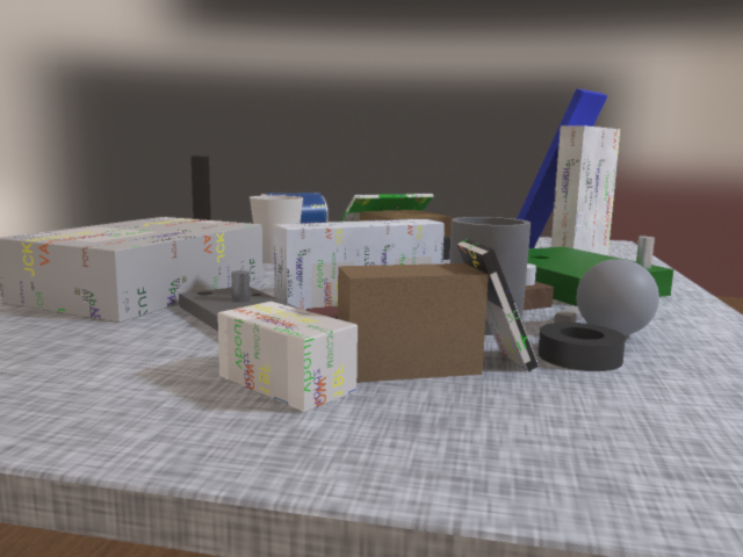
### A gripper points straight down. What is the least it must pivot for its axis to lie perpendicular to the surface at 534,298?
about 90 deg

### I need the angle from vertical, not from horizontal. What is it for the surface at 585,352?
about 1 deg

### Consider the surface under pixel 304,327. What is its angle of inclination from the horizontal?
about 0 deg

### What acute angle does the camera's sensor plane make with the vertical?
about 12 deg

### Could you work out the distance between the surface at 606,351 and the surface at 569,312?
about 131 mm

